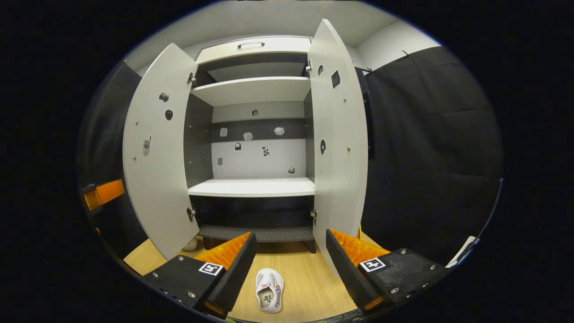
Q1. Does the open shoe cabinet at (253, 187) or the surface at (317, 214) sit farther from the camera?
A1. I'd go with the open shoe cabinet at (253, 187).

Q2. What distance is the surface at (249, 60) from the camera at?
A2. Roughly 47.0 centimetres.

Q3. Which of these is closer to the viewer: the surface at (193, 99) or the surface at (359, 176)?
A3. It looks like the surface at (359, 176) is nearer.

